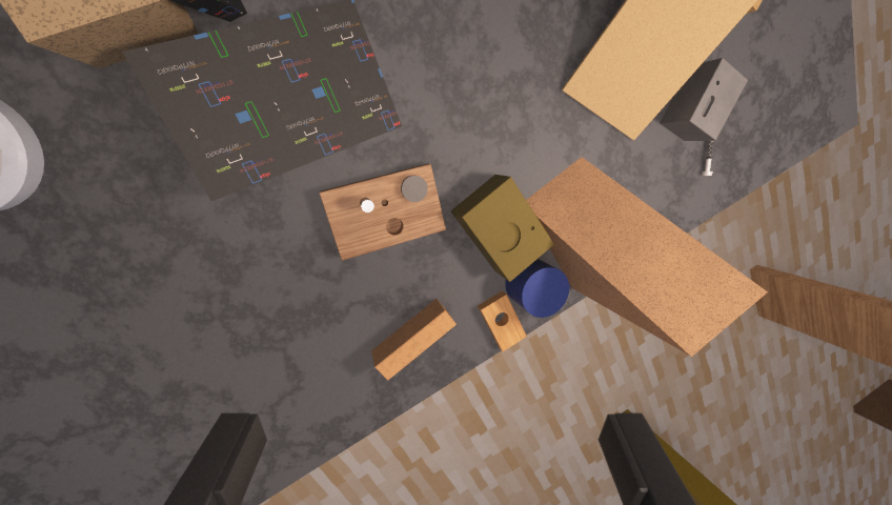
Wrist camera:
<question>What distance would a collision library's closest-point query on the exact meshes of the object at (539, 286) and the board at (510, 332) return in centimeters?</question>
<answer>0.4 centimeters.</answer>
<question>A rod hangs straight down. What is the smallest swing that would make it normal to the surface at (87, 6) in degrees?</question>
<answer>0 deg.</answer>
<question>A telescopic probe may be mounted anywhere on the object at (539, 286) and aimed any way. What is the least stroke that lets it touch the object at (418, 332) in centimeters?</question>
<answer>7.1 centimeters.</answer>
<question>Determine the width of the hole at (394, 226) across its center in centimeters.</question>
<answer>1.7 centimeters.</answer>
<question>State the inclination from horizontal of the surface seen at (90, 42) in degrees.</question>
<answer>90 deg.</answer>
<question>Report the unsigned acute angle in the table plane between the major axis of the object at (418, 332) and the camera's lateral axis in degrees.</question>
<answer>36 deg.</answer>
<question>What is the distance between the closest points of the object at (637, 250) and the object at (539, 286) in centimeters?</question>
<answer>1.3 centimeters.</answer>
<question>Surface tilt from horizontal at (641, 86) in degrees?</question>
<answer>25 deg.</answer>
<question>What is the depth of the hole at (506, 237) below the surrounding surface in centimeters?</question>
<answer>0.4 centimeters.</answer>
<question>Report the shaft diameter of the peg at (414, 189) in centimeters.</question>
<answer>2.4 centimeters.</answer>
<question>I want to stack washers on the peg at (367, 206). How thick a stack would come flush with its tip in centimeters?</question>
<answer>2.1 centimeters.</answer>
